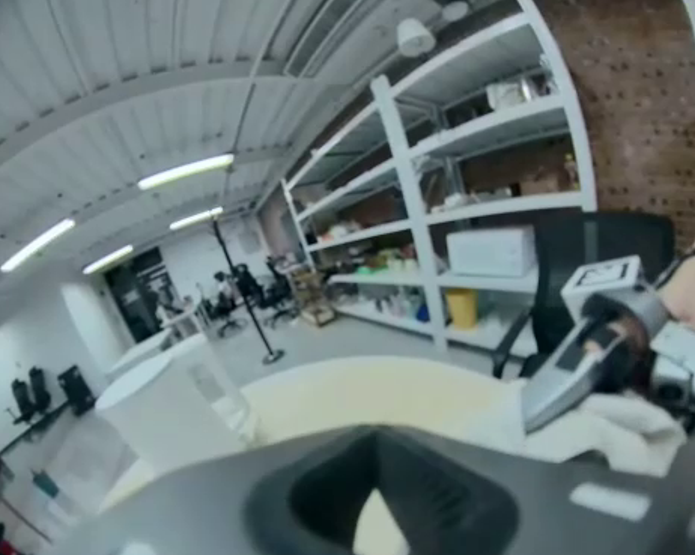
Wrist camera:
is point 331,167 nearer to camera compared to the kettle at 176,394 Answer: No.
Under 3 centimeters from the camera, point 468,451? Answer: No.
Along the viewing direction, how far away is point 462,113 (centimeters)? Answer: 139.4 centimeters.
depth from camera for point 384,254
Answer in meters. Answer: 2.272 meters.
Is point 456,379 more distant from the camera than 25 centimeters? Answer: Yes.
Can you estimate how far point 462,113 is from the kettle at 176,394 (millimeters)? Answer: 2079 millimeters.
